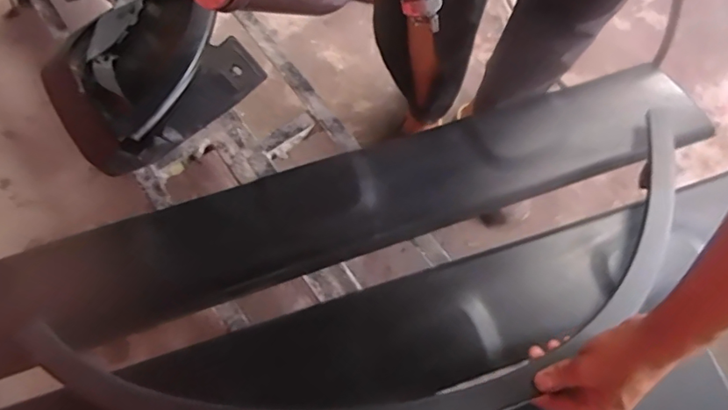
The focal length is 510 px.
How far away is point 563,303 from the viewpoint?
1.875 ft

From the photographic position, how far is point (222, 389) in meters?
0.526

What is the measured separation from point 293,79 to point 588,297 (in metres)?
0.470

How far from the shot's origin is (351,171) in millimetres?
632

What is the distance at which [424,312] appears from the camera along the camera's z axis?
0.572 m

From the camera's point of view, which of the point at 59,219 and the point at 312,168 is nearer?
the point at 312,168

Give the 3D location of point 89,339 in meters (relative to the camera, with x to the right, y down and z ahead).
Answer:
(-0.306, 0.149, 0.587)

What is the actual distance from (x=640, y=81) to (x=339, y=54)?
64.7cm

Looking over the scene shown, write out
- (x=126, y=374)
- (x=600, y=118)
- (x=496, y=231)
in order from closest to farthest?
(x=126, y=374) → (x=600, y=118) → (x=496, y=231)

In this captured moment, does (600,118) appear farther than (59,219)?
No

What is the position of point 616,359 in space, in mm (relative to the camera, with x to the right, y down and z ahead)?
(213, 129, 428)

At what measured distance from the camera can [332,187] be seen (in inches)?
24.74

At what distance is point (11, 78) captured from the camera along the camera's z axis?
3.463 feet

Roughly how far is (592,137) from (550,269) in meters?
0.193

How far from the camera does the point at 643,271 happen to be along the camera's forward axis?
21.18 inches

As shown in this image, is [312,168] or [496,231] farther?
[496,231]

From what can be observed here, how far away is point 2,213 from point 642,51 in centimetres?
140.5

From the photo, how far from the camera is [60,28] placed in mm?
760

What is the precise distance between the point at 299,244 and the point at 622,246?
0.381 meters

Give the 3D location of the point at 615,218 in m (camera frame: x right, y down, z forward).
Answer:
(0.309, 0.015, 0.617)

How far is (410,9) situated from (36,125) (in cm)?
94.8

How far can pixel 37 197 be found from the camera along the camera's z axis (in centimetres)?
101.1

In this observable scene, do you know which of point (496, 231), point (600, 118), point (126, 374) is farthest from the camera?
point (496, 231)
